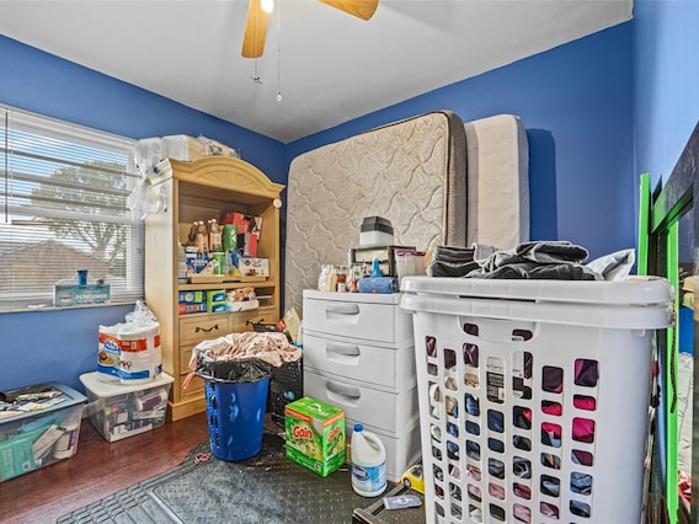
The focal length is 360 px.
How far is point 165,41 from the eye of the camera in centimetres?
215

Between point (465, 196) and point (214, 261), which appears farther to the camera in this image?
point (214, 261)

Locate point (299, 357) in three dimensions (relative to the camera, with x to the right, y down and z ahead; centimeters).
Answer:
(-27, 53, 196)

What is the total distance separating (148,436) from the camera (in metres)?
2.10

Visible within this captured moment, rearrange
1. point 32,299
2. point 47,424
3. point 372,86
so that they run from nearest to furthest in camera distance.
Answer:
point 47,424 → point 32,299 → point 372,86

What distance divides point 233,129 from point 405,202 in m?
1.99

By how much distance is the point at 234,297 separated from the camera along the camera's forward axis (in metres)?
2.75

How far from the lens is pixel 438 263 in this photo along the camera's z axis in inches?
31.2

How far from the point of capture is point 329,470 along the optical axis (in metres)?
1.58

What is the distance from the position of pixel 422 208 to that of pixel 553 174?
2.79 feet

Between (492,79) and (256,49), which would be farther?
(492,79)

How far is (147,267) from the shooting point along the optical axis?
264 cm

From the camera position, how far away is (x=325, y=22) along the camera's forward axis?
200 centimetres

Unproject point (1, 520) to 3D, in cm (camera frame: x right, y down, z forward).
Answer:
(-135, 100, 139)

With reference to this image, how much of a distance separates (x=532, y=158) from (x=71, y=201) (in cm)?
301

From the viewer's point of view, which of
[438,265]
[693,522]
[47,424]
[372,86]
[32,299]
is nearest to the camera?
[693,522]

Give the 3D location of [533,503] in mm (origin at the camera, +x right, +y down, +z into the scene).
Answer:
(294, 386, 563)

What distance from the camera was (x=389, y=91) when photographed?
2.75 meters

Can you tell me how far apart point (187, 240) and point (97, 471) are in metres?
1.62

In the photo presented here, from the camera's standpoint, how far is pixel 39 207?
2.22m

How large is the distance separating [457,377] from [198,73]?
2706mm

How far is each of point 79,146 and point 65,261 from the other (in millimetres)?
765

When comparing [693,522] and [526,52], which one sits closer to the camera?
[693,522]
